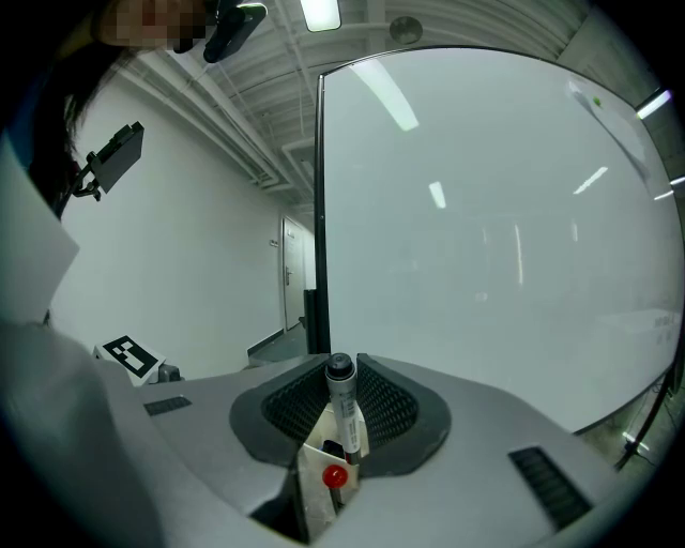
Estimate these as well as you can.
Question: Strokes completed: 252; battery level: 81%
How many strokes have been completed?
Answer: 252 strokes

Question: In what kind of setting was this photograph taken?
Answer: It was taken indoors, in a room with white walls and exposed pipes along the ceiling.

Question: Who's closer to the camera, pixel [483, 201] or pixel [204, 255]? Answer in JSON.
Answer: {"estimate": "pixel [483, 201]"}

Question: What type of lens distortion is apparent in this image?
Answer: Strong fisheye distortion.

Question: Depth estimate for the whiteboard at [483, 236], please. Use mm. Answer in JSON.
Answer: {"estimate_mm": 162}

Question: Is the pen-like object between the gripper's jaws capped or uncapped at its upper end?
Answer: Its upper end is covered by a dark cap.

Question: Determine the distance from the whiteboard at [483, 236] to pixel [443, 165]. Use mm. Answer in JSON.
Answer: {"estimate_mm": 110}

